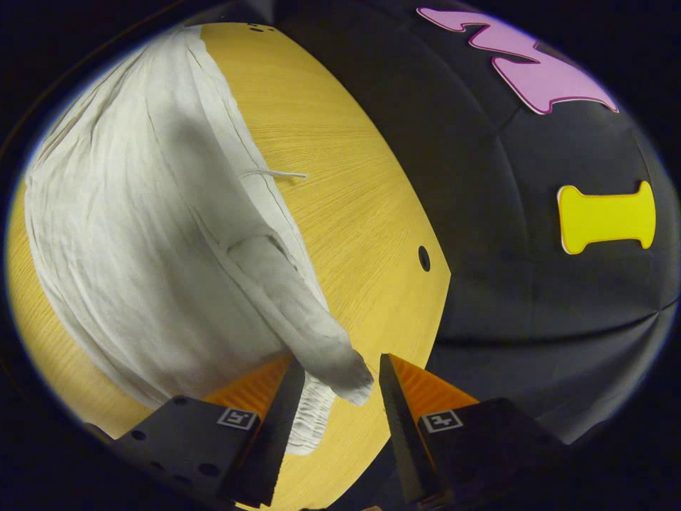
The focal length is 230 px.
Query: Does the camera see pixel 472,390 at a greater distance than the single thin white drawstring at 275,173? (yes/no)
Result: Yes
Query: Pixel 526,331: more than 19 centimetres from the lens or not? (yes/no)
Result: Yes
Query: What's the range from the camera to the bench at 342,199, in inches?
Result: 11.0 inches
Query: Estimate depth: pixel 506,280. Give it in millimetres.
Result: 464 millimetres
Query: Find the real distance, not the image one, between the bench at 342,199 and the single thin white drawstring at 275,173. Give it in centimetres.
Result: 10.3 centimetres
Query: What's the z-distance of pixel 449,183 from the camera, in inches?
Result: 16.9 inches
